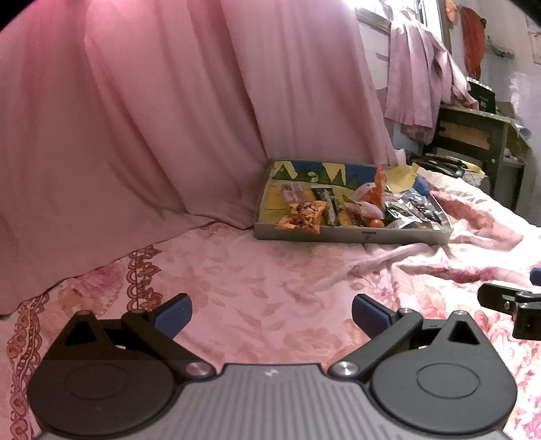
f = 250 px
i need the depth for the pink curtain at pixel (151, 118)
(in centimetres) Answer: 34.8
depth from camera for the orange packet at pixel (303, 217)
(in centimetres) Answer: 38.0
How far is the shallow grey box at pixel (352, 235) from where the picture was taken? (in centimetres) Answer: 38.3
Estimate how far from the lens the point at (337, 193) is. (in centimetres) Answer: 51.4
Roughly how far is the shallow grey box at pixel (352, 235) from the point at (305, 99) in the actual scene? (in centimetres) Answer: 35.2
